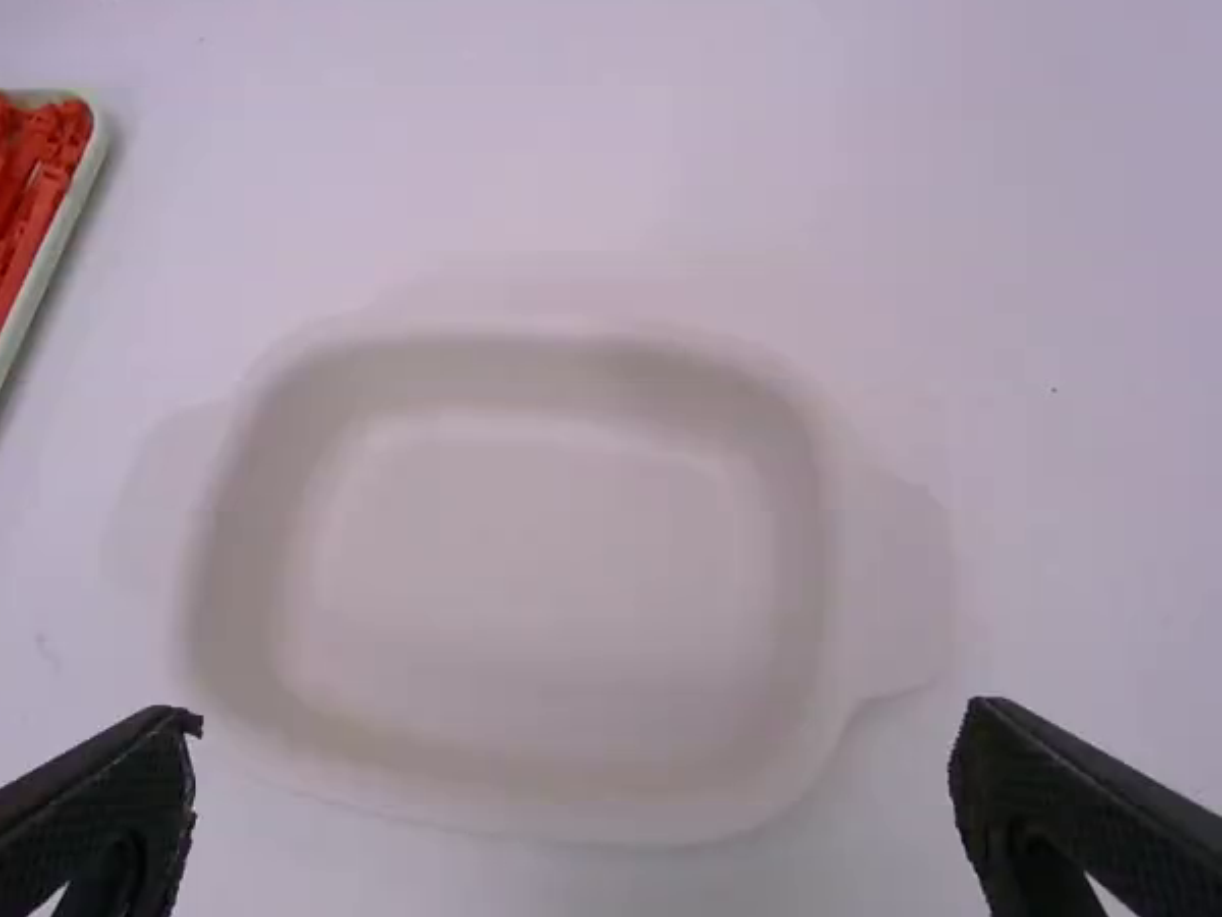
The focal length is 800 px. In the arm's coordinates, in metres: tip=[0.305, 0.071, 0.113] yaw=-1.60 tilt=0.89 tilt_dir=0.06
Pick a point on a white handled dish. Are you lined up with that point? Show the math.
White handled dish: at (530, 569)
Spot straight below the gripper: (635, 786)
Error right in the picture ≈ -0.032 m
Error up in the picture ≈ 0.066 m
Picture right, in the arm's axes = (cos(yaw), sin(yaw)) = (cos(-1.60), sin(-1.60)) = (-0.029, -1.000)
Picture up, in the arm's axes = (-sin(yaw), cos(yaw)) = (1.000, -0.029)
Move = error right * picture right + error up * picture up = -0.032 * (-0.029, -1.000) + 0.066 * (1.000, -0.029) = (0.067, 0.030) m
New position = tip + move = (0.305, 0.071) + (0.067, 0.030) = (0.372, 0.101) m
Distance to move = sqrt(0.067^2 + 0.030^2) = 0.073 m
Lined up (within 0.02 m)? 0.073 >= 0.02, so no
